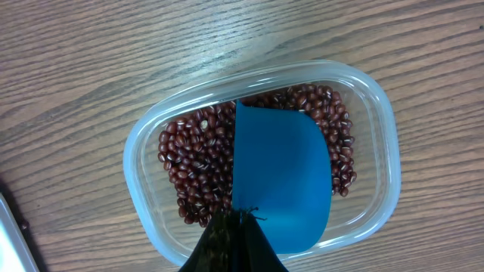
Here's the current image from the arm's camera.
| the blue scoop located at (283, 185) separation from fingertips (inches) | 1.0 |
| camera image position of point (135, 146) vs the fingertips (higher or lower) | higher |
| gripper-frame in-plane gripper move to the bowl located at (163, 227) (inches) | 2.0 left, then 1.9 down |
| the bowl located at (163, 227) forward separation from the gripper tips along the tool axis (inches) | 1.9 |
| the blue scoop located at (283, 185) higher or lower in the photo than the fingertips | higher |
